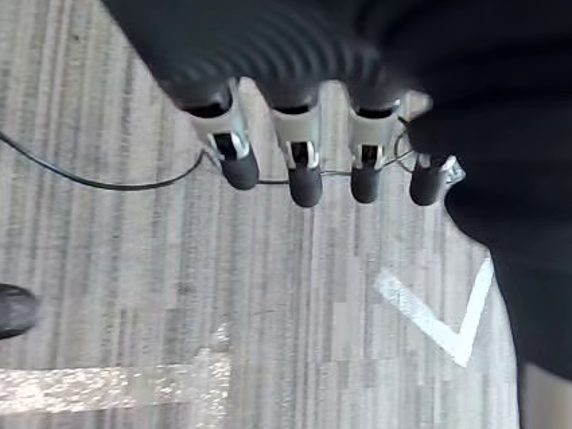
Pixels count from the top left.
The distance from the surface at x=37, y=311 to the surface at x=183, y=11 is 64.8 cm.
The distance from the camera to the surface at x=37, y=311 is 61.5 cm.
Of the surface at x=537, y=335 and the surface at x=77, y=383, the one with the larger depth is the surface at x=77, y=383.
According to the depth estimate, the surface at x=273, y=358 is 77.8 cm from the camera.
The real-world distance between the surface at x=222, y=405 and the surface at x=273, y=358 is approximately 12.2 cm.
